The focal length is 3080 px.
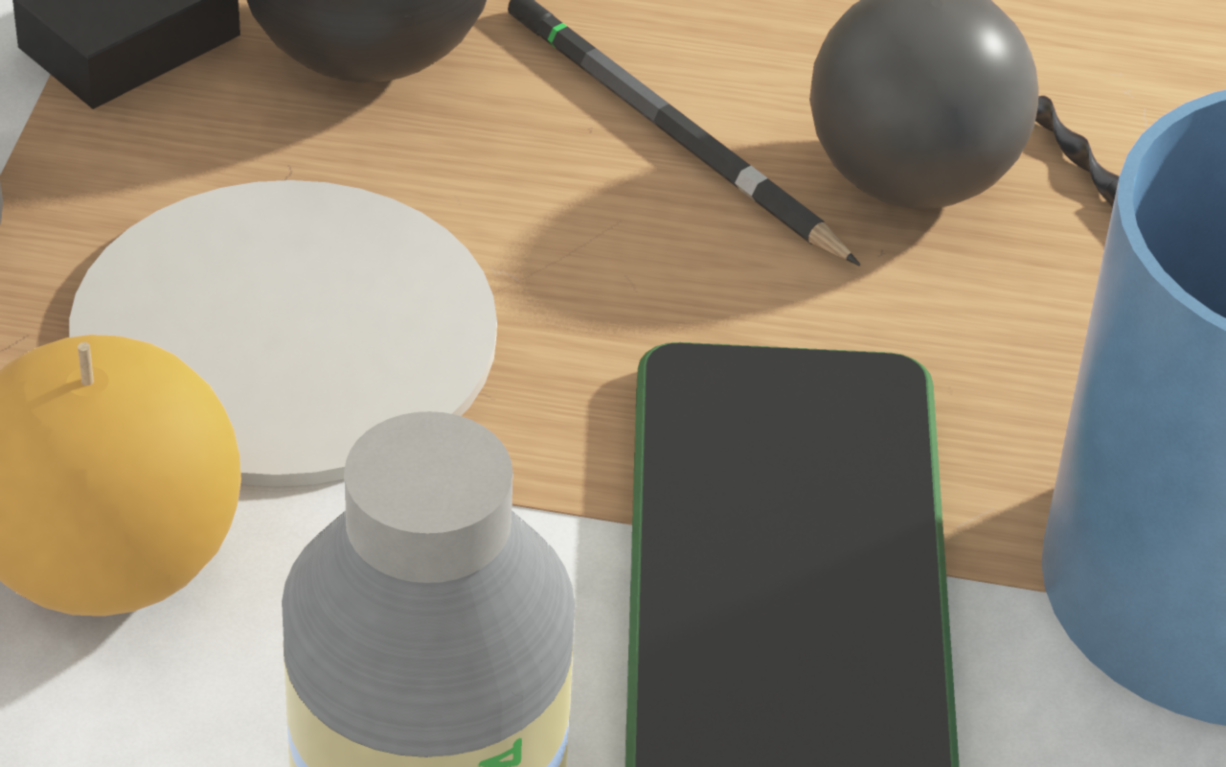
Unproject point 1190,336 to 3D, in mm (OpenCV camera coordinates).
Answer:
(112, -9, 601)

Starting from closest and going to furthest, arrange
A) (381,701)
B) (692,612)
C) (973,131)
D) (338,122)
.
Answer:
(381,701) < (692,612) < (973,131) < (338,122)

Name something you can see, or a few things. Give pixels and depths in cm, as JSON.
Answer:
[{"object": "ball", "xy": [923, 99], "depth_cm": 74.0}, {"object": "coaster", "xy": [301, 314], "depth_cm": 73.7}]

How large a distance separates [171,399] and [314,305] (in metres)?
0.096

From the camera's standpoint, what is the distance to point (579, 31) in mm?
826

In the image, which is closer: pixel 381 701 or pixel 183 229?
pixel 381 701

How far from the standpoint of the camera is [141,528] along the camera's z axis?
2.099ft

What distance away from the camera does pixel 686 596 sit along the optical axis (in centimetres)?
67.3

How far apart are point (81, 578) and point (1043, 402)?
234 mm

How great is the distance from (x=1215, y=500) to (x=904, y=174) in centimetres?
15.7

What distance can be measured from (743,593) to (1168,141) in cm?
13.4

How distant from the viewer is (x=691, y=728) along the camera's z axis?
0.647 m

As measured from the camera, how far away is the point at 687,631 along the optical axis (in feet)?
2.186

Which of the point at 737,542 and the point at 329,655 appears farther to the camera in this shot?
the point at 737,542

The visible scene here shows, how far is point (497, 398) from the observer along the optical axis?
726 millimetres

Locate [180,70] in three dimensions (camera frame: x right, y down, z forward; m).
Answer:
(-0.113, -0.082, 0.807)

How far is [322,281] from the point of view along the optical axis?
2.448 ft

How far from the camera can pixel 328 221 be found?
0.761 m
